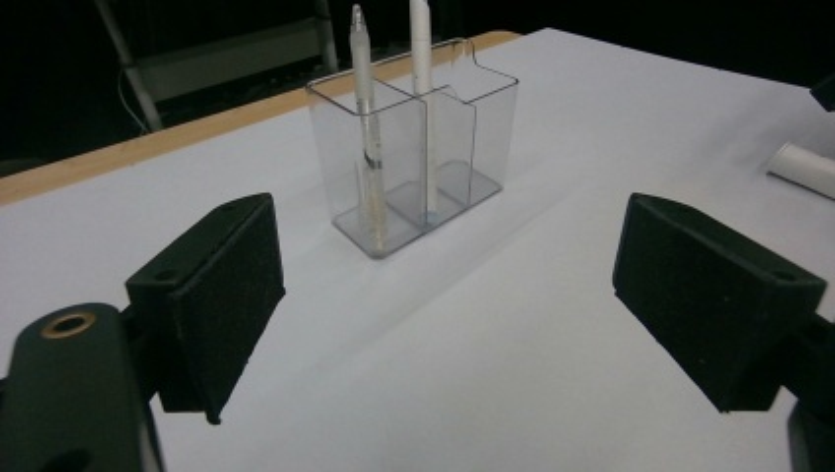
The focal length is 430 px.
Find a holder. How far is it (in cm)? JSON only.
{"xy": [398, 195], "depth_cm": 26.0}
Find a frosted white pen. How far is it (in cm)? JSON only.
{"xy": [424, 73], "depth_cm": 28.0}
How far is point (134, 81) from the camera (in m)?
1.459
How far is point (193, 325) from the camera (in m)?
0.068
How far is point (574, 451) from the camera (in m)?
0.185
